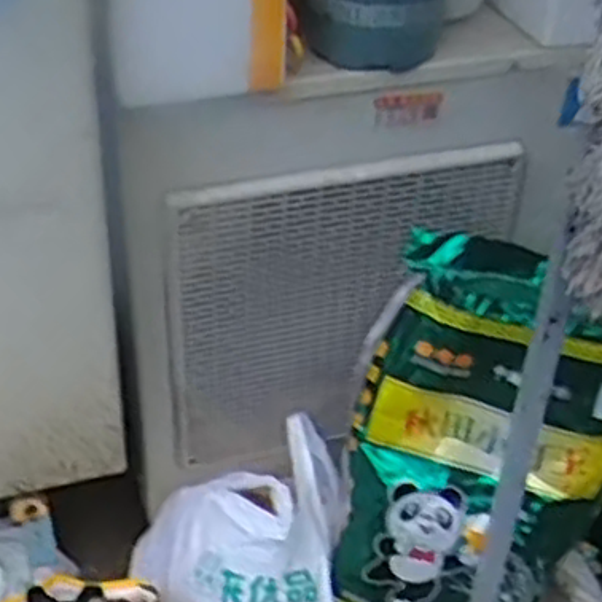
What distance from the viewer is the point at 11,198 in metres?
1.03

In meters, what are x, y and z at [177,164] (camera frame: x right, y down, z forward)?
(-0.158, -0.175, 1.196)

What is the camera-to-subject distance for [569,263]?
0.86 meters

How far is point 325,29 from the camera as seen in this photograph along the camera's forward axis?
1.23 meters

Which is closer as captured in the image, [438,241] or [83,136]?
[83,136]

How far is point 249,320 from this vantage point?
4.566 feet

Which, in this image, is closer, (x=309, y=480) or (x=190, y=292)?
(x=190, y=292)

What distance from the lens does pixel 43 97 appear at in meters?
0.98

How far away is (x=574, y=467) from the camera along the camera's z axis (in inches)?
52.42

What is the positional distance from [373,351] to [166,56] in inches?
20.73

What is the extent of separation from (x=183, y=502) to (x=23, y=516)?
10.83 inches

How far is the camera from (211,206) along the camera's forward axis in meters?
1.26

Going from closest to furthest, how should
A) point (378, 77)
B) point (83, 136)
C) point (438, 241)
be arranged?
point (83, 136) < point (378, 77) < point (438, 241)

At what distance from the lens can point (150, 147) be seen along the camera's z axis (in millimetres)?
1156

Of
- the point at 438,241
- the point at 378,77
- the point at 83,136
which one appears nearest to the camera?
the point at 83,136

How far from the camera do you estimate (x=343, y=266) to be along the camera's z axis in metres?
1.40

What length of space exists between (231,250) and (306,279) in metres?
0.14

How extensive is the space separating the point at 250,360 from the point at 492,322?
1.214 ft

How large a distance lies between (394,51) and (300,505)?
0.66 metres

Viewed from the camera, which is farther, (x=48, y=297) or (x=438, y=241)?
(x=438, y=241)

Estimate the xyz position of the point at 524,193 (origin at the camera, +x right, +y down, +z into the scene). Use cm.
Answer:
(33.6, -16.2, 143.7)

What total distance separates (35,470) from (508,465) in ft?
2.15

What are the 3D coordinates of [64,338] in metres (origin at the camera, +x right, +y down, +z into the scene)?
(-0.295, 0.047, 1.159)
